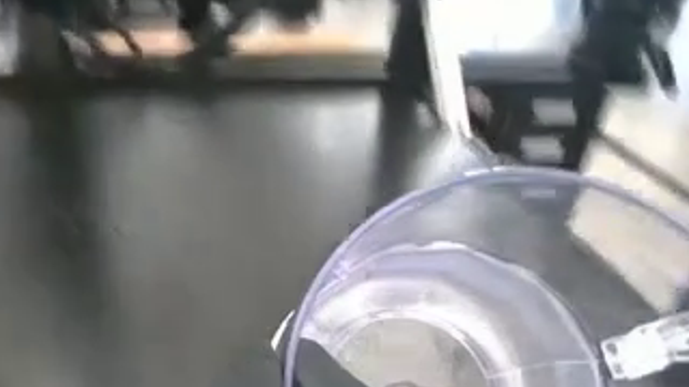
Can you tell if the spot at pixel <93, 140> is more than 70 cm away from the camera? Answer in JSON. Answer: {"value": false}
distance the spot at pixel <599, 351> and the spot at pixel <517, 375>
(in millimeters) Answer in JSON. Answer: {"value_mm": 16}
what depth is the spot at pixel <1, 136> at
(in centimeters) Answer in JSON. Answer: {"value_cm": 50}
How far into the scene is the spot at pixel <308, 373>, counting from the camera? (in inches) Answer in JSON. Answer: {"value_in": 4}
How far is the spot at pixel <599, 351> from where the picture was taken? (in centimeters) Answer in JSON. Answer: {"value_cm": 15}
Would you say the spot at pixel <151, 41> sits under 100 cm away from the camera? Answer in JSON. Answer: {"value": true}
